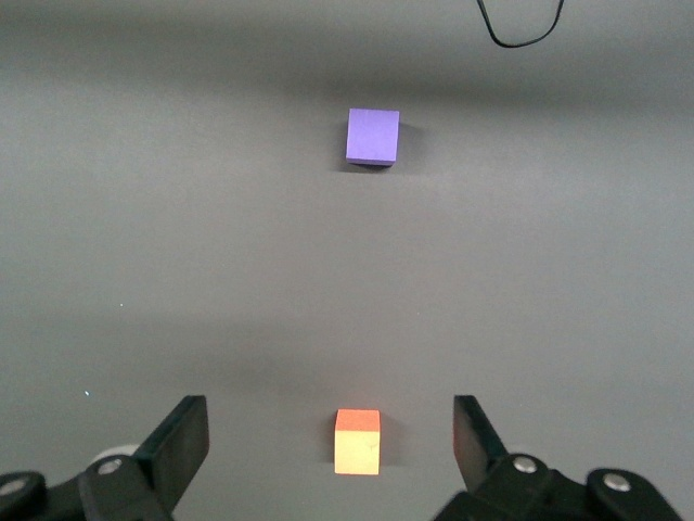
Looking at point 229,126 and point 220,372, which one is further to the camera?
point 220,372

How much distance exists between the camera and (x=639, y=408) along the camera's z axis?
1.962 feet

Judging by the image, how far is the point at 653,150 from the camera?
0.56 m

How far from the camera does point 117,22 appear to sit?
56.5 cm

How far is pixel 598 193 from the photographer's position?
565mm

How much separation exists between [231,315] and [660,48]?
67.8 cm

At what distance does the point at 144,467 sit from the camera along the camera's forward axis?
0.377 ft

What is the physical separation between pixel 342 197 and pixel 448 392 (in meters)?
0.32

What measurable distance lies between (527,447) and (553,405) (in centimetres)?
7.4

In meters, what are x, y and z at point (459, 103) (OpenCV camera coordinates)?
(0.146, -0.212, 0.559)

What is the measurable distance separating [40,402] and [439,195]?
2.213 ft

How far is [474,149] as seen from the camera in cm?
56.5

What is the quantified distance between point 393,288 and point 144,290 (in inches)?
14.19

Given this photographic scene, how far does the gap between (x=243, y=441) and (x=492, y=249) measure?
46.3 centimetres

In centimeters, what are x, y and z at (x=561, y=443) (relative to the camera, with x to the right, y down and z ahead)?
(31.0, 26.6, 61.0)

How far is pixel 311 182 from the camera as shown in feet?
1.90

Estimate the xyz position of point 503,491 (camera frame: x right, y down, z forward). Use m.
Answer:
(0.035, 0.052, 0.095)

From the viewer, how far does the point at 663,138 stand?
552 mm

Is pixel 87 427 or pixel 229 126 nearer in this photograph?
pixel 229 126

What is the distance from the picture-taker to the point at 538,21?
54.2 centimetres
